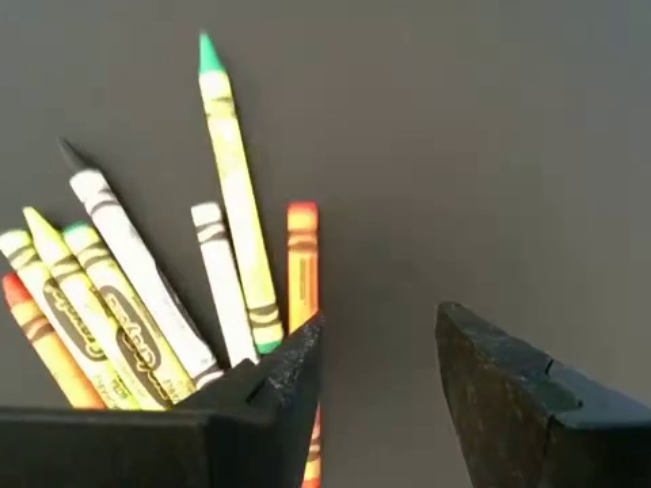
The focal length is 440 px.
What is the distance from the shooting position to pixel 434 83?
12.7 centimetres

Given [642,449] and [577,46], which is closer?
[642,449]

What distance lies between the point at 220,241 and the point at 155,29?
66mm

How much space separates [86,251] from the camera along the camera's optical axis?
12.5cm

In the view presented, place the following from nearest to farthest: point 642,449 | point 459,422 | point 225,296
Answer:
point 642,449
point 459,422
point 225,296

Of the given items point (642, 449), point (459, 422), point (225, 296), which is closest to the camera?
point (642, 449)

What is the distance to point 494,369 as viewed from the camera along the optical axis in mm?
71

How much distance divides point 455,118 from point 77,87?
0.367 feet

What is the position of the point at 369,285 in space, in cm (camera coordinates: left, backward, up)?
(-1.3, -13.0, -1.2)

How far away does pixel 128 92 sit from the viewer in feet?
0.43

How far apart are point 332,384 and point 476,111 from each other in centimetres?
9.1

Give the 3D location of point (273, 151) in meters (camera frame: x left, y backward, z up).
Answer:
(0.015, -0.129, 0.027)

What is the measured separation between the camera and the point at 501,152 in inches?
5.00

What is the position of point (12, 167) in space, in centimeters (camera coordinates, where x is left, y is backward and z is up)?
(9.5, -13.3, 2.3)

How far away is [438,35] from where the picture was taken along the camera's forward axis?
126 millimetres

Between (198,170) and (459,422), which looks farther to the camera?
(198,170)

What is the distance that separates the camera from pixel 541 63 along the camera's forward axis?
0.13 meters

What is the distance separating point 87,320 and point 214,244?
0.04 m

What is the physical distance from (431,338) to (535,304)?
3.2 cm

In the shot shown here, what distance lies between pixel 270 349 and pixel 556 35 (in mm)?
121

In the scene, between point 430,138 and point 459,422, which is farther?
point 430,138

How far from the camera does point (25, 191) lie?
13.3 centimetres

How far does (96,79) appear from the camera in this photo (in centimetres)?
13.1
